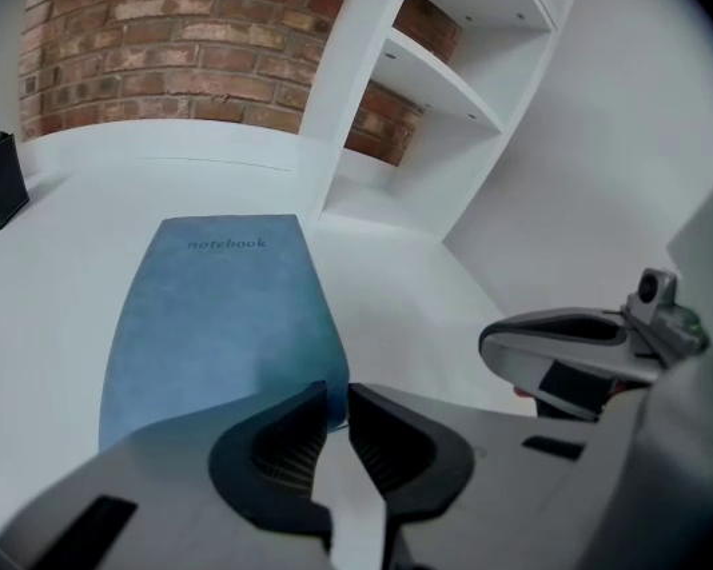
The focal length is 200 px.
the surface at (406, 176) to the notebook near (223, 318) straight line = 50.3 cm.
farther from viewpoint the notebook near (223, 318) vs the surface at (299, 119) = The surface at (299, 119).
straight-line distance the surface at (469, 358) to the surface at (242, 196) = 37.1 cm.
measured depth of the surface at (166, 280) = 12.1 cm.
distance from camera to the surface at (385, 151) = 52.5 cm.
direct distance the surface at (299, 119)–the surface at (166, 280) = 47.5 cm.
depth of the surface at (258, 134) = 32.5 cm.
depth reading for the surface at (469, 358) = 21.5 cm.
